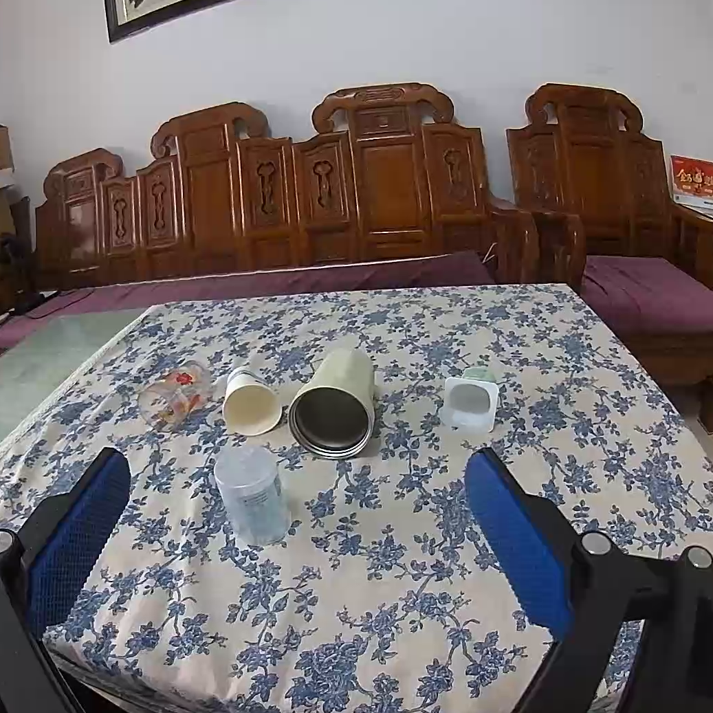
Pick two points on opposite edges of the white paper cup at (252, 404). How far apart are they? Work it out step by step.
Physical span ~ 7.7 cm
Edges: (247, 435), (258, 375)
Apparent span = sqrt((258 - 247)**2 + (435 - 375)**2) = 61 px
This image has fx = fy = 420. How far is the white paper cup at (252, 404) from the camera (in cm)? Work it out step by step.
Distance = focal length * physical span / apparent span = 420 * 7.7 / 61 = 53.0 cm
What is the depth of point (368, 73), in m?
1.35
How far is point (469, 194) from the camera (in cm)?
135.4
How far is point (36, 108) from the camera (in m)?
1.68
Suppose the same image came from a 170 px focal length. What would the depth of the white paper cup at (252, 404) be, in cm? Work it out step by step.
Distance = focal length * physical span / apparent span = 170 * 7.7 / 61 = 21.5 cm
